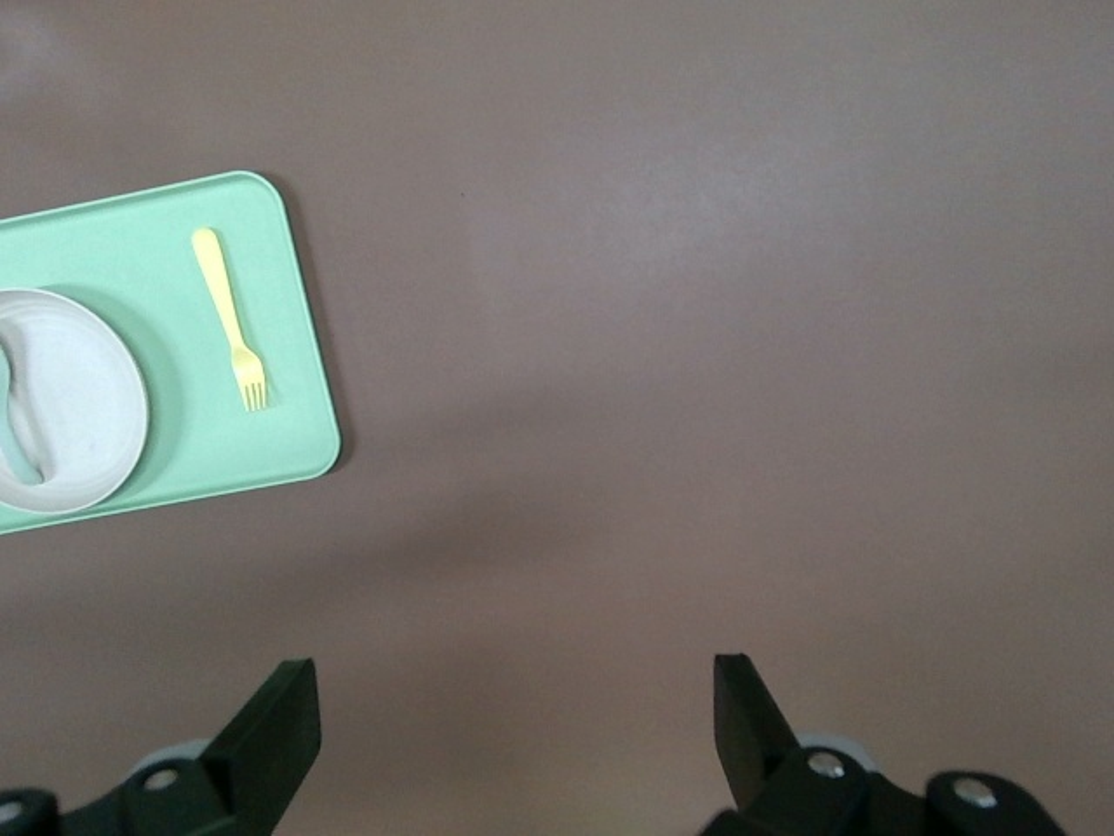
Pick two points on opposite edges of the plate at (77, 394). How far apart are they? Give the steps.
Actual size ≈ 18.7 cm
Edges: (74, 302), (74, 511)
Size in the image = 511 - 302 = 209 px
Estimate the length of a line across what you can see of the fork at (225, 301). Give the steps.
Actual size ≈ 15.9 cm
Edges: (202, 227), (260, 408)
Size in the image = sqrt((260 - 202)^2 + (408 - 227)^2) = 190 px
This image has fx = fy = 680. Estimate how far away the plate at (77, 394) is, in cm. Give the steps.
Depth = focal length * actual size / size in the image = 680 * 18.7 / 209 = 60.8 cm
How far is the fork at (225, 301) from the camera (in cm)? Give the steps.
Depth = focal length * actual size / size in the image = 680 * 15.9 / 190 = 56.9 cm
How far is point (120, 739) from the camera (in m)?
0.661
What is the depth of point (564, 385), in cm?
58.3
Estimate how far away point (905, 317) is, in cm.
56.1
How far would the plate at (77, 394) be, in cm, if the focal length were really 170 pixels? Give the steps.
Depth = focal length * actual size / size in the image = 170 * 18.7 / 209 = 15.2 cm
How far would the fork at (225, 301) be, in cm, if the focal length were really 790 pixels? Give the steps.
Depth = focal length * actual size / size in the image = 790 * 15.9 / 190 = 66.1 cm
